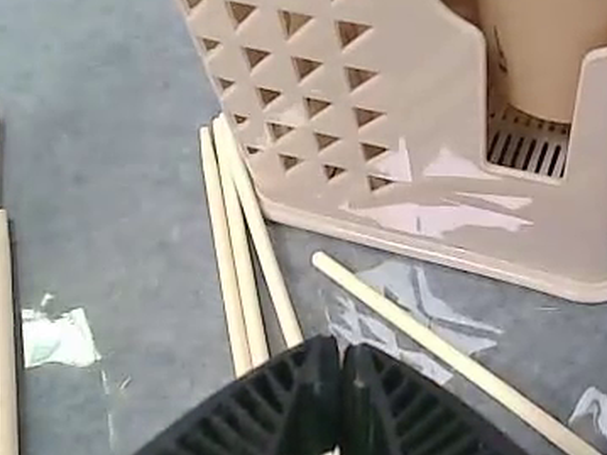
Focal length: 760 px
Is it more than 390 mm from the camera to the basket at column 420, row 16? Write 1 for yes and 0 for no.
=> 0
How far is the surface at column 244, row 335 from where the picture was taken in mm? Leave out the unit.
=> 252
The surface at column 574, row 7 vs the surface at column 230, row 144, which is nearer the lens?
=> surface at column 574, row 7
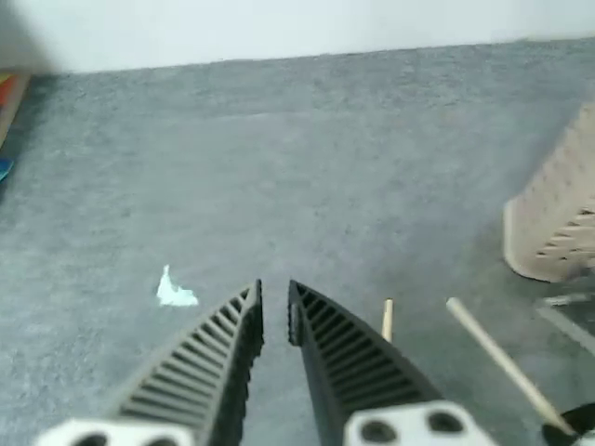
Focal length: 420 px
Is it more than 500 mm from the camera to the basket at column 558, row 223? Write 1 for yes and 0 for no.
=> 0
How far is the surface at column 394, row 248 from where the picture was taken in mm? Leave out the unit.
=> 356
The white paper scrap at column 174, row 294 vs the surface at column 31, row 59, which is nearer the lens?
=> white paper scrap at column 174, row 294
